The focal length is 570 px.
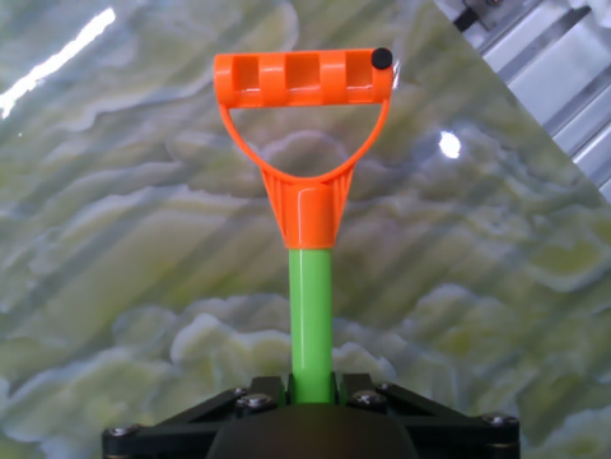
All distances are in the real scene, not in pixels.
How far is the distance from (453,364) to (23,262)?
24.1cm

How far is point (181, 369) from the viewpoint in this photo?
31.6 cm

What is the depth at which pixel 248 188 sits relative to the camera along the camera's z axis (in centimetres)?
32.0

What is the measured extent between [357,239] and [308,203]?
173 mm

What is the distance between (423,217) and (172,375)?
0.163 meters

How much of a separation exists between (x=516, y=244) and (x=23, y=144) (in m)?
0.278

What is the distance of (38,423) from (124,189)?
132mm

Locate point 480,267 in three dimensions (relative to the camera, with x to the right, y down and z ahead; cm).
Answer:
(9.9, 2.1, 32.4)

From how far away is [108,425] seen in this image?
1.029 ft

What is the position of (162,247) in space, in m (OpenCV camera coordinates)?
(-0.078, 0.010, 0.317)

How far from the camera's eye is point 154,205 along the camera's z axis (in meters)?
0.318

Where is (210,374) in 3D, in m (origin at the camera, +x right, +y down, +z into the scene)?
(-0.052, 0.079, 0.317)

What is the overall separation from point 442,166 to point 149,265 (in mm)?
172

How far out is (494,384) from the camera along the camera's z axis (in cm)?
32.2

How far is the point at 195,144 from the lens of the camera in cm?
32.0

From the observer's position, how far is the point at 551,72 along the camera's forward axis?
0.331 meters

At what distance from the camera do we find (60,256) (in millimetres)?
315

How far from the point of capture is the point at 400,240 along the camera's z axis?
323 mm
